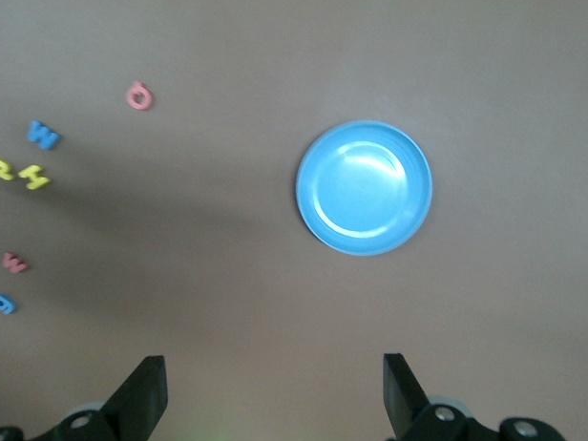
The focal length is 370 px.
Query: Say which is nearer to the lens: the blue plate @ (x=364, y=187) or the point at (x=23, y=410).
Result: blue plate @ (x=364, y=187)
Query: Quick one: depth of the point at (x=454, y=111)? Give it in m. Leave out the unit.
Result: 0.54
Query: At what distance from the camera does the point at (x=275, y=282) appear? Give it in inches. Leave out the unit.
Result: 24
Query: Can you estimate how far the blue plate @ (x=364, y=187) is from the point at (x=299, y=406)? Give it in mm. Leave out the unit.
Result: 398
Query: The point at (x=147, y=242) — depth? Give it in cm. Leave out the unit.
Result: 60
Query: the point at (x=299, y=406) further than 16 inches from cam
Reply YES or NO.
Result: YES.
